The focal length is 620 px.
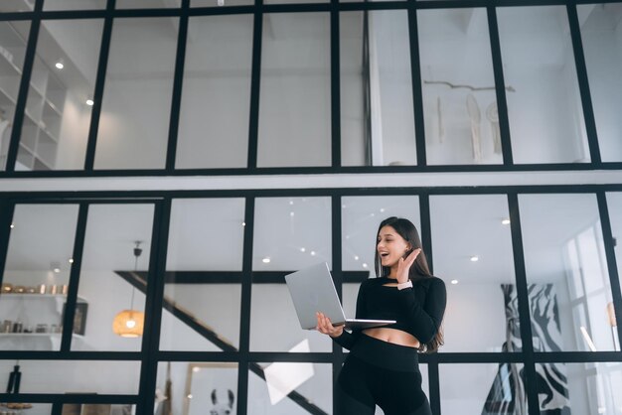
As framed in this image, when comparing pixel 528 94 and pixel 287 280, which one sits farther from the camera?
pixel 528 94

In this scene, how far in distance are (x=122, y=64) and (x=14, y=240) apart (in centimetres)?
131

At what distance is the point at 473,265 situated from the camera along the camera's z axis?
3.45 meters

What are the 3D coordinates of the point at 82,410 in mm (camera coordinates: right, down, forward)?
(-1258, 1121, 3420)

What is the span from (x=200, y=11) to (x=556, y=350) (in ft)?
9.97

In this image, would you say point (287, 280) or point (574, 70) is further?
point (574, 70)

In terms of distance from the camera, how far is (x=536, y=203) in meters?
3.57

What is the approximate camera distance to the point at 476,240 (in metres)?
3.51

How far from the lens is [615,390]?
10.6 ft

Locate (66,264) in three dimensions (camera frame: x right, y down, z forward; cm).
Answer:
(-144, 34, 365)

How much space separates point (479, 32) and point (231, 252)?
2110 mm

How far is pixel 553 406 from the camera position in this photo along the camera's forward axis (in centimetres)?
323

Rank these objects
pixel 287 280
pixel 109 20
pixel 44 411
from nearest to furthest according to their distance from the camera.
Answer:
pixel 287 280 → pixel 44 411 → pixel 109 20

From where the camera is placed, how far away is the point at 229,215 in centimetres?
367

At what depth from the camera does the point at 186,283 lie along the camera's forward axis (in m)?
3.55

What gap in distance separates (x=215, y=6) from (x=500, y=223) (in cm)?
232

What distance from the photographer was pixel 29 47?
4.11 m

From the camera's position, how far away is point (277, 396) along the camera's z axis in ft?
11.0

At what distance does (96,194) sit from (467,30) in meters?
2.54

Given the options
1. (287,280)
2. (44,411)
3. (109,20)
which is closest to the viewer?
(287,280)

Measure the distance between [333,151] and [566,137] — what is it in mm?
1392

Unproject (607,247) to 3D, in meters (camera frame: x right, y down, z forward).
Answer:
(1.66, 0.23, 3.46)

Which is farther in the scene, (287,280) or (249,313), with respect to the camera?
(249,313)
